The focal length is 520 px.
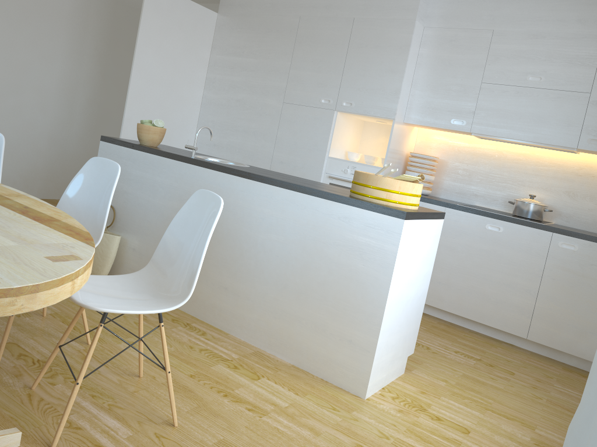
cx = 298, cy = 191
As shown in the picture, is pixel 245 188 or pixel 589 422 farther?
pixel 245 188

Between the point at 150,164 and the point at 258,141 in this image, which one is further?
the point at 258,141

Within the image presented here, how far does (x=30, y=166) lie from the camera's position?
567 cm

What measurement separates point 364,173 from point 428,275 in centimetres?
74

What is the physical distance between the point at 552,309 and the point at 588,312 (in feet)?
0.75

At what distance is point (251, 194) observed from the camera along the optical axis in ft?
9.75

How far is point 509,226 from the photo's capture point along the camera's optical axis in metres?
3.89

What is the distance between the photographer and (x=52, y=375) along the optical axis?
2178 mm

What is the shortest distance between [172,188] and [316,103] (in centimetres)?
200

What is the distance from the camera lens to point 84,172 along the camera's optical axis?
267cm

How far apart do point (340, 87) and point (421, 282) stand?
94.7 inches

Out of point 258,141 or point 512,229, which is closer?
point 512,229

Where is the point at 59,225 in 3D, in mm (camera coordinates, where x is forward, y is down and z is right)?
(1761, 118, -817)

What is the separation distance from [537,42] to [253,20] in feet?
9.01

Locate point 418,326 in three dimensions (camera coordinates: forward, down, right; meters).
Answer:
(2.99, 0.78, 0.69)

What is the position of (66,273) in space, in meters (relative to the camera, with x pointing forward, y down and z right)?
(1.29, 0.21, -0.58)

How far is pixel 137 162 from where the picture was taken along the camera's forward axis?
11.6 feet

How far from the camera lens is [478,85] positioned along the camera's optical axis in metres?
4.25

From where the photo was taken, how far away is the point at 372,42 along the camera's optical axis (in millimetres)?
4581

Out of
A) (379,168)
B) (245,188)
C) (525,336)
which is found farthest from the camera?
(379,168)

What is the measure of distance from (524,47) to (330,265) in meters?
2.63

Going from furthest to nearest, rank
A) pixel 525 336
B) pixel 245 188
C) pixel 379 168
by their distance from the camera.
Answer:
pixel 379 168 → pixel 525 336 → pixel 245 188

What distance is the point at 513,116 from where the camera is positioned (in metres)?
4.10
